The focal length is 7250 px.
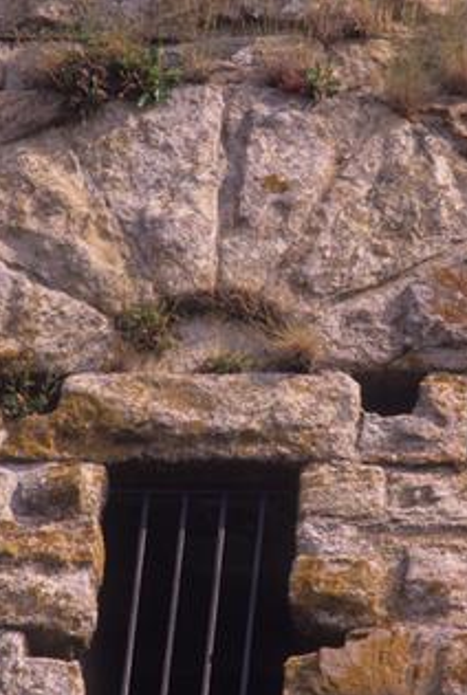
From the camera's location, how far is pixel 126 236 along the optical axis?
62.6 feet

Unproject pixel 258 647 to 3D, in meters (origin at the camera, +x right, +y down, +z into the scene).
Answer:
(0.07, 0.77, 18.68)

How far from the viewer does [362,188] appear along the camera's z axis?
19.2 meters

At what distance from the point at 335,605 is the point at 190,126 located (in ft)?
7.87

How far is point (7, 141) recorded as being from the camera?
1959 cm

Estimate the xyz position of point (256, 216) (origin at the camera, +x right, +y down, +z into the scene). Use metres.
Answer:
(0.06, -0.35, 19.08)

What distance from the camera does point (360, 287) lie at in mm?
18764

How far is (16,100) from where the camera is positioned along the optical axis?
1975cm

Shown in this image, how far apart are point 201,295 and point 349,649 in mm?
1744

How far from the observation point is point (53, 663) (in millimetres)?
17369

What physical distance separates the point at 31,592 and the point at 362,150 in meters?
2.28

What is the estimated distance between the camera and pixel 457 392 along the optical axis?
18.2m

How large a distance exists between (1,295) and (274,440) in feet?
3.51

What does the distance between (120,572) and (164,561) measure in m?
0.27

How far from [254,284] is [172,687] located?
1.10 meters

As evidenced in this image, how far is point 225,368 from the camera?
1847cm

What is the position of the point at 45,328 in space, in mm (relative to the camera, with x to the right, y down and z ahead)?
(-486, -48, 18689)

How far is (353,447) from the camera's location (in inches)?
711
